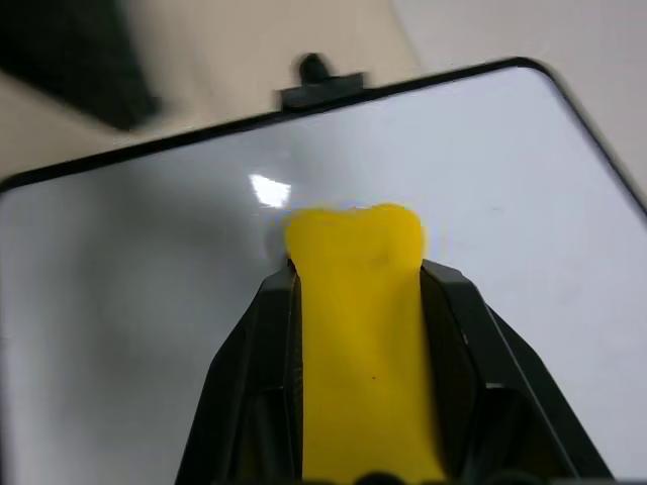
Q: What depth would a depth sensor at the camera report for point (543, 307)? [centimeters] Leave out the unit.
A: 10.5
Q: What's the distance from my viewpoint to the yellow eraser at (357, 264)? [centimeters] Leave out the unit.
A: 9.6
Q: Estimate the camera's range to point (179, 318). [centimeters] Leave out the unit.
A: 9.6
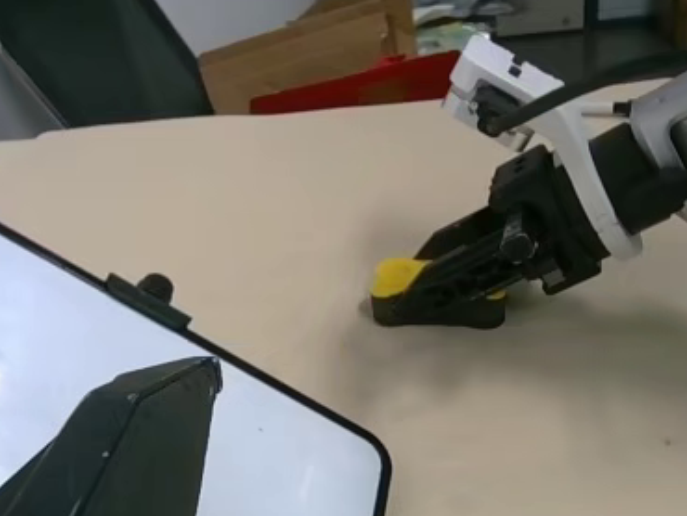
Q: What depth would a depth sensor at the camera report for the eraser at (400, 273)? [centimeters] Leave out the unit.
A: 37.2
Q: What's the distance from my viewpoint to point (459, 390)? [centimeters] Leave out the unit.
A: 32.8
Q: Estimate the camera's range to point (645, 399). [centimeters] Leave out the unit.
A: 30.1
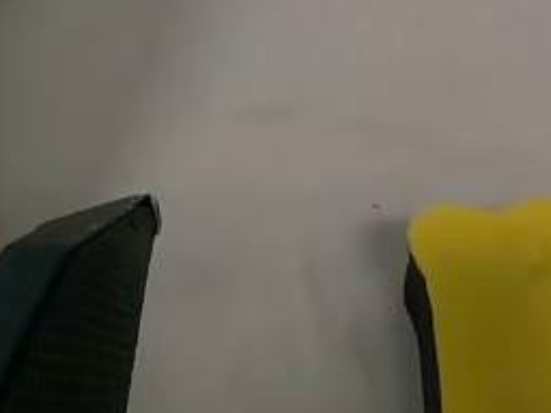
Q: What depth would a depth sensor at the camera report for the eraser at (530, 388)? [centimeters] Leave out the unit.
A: 16.4
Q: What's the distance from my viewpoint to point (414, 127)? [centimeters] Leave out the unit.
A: 21.0
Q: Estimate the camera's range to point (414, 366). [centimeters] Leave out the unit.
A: 19.2
